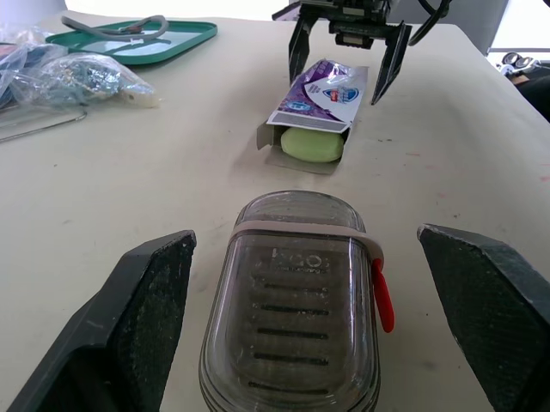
please estimate depth for the soap case at (296,326) Around 11.4 cm
Could you estimate how far the pale green soap bar at (310,143) is from the camera? Around 24.9 cm
What distance is the spot at pixel (294,71) from the camera at? Around 34.2 cm
need distance the soap case at (296,326) to the spot at pixel (501,297) Around 6.5 cm
How far is the pale green soap bar at (310,143) away from the spot at pixel (463,303)? Around 18.4 cm
